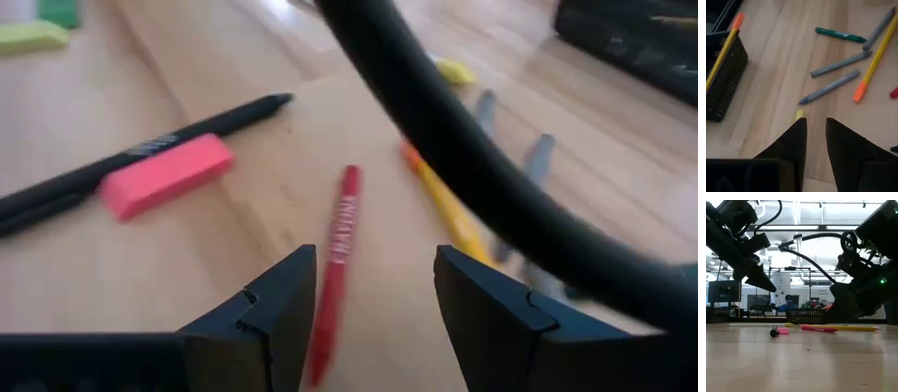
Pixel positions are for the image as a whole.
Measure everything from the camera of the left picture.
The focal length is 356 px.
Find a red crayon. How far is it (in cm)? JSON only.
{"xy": [341, 253], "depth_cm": 13.2}
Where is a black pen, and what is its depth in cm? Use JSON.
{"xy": [130, 152], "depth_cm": 14.5}
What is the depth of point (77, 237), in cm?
12.7
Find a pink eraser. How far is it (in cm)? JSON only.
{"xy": [164, 174], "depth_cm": 14.2}
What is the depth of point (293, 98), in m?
0.194
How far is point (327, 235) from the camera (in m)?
0.138
